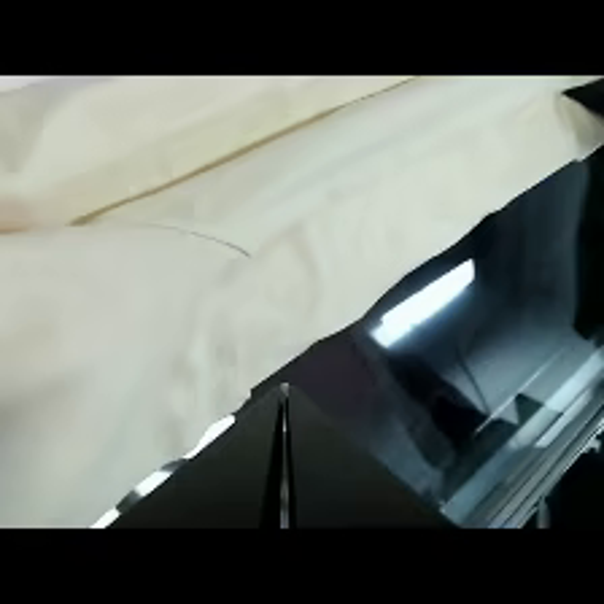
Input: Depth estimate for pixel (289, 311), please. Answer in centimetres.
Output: 35.6
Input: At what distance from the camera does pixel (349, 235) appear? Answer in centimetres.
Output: 37.2
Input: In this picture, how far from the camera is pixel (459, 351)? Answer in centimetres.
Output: 51.6
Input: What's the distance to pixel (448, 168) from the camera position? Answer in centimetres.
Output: 42.0
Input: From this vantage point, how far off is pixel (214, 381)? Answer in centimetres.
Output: 33.2
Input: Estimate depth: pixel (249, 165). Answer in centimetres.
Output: 30.9
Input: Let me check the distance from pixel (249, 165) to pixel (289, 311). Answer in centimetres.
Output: 8.6
